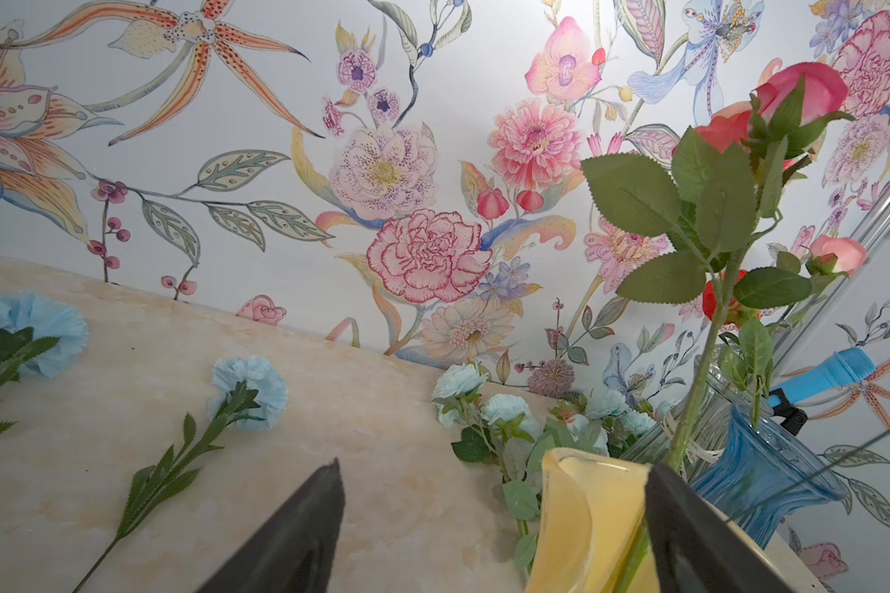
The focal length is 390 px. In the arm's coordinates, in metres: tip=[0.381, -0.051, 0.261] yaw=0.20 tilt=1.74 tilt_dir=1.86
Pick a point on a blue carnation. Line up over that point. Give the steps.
Blue carnation: at (51, 363)
Where the gripper would land: below the image
Offset right in the image ≈ -0.269 m
Offset up in the image ≈ 0.193 m
Image right, in the arm's axes = (cos(yaw), sin(yaw)) = (cos(0.20), sin(0.20)) = (0.980, 0.199)
Image up, in the arm's axes = (-sin(yaw), cos(yaw)) = (-0.199, 0.980)
Move = offset right × image right + offset up × image up = -0.269 × (0.980, 0.199) + 0.193 × (-0.199, 0.980) = (-0.302, 0.136) m
Target = tip + move = (0.381, -0.051) + (-0.302, 0.136) = (0.079, 0.085) m
Distance to move = √((-0.302)² + 0.136²) = 0.331 m
Lined up to begin with (within 0.02 m)? 0.331 ≥ 0.02, so no
